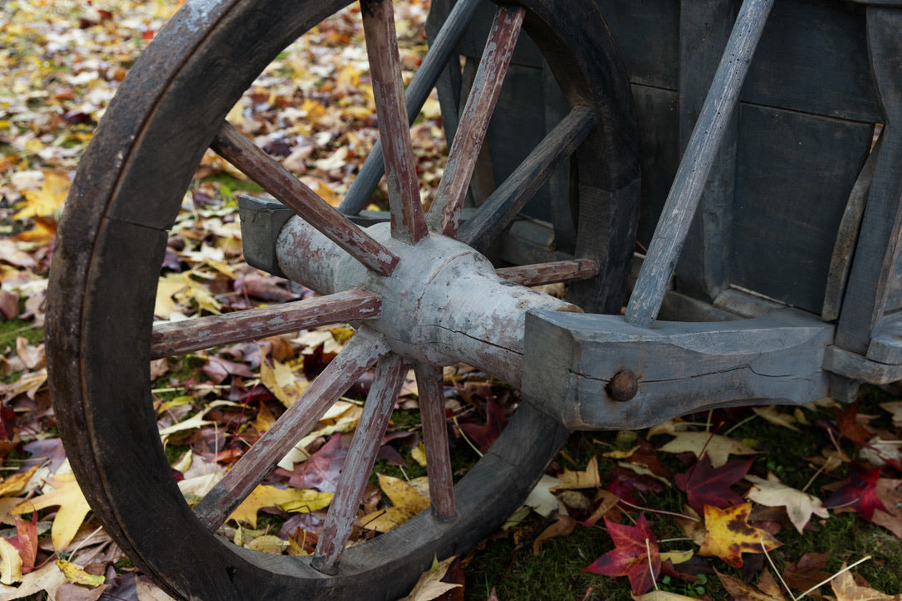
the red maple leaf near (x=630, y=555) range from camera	164 centimetres.
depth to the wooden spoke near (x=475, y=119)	158 centimetres.
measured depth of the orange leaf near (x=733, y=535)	168 centimetres.
